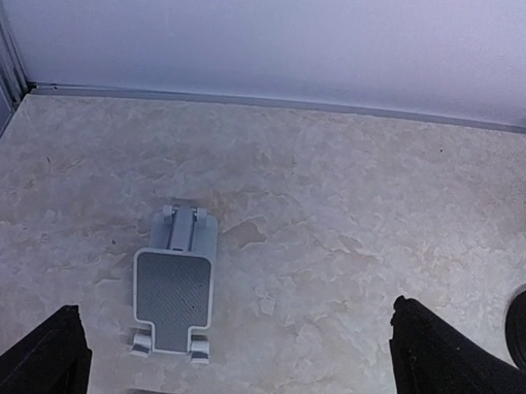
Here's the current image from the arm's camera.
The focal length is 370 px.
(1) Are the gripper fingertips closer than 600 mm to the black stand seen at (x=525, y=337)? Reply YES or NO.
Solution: YES
